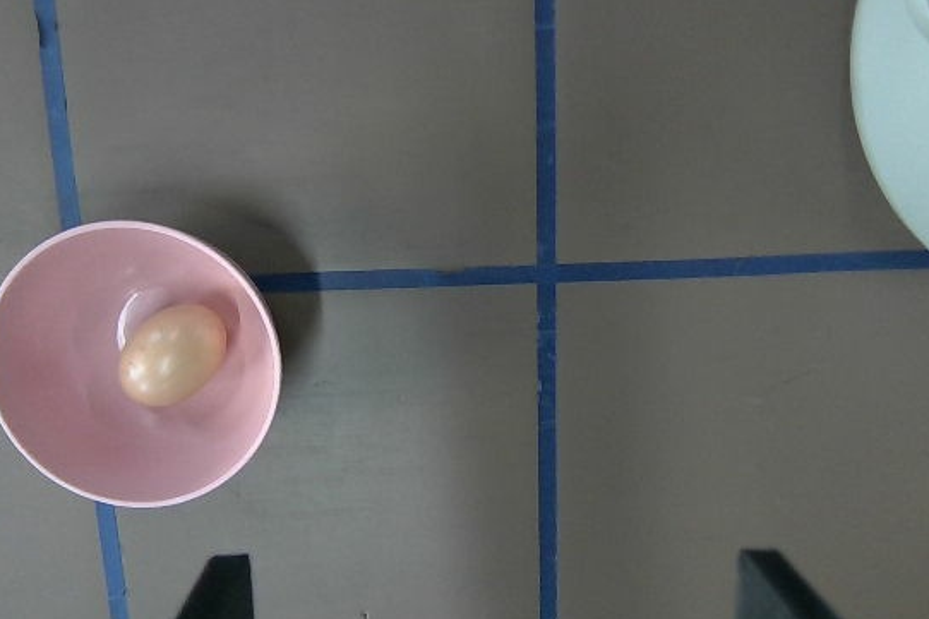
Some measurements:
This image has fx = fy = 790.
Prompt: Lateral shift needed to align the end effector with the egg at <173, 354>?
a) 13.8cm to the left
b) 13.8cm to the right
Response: a) 13.8cm to the left

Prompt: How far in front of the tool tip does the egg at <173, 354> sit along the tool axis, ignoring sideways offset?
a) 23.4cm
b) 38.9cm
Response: a) 23.4cm

